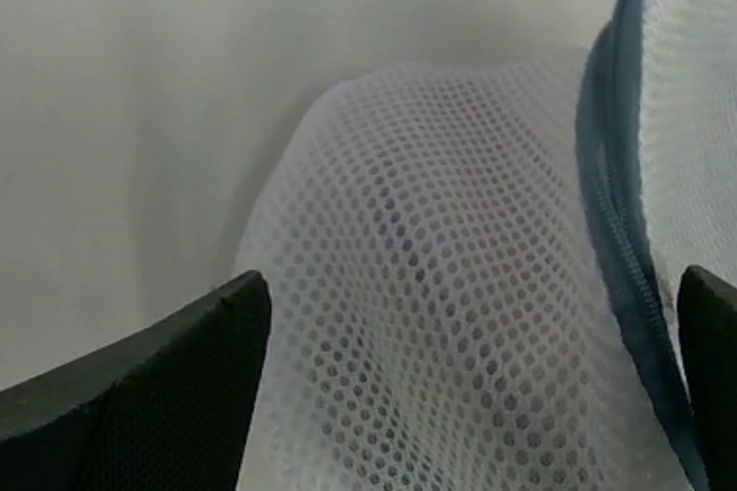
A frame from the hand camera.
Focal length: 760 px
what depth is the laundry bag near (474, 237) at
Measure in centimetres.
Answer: 17.9
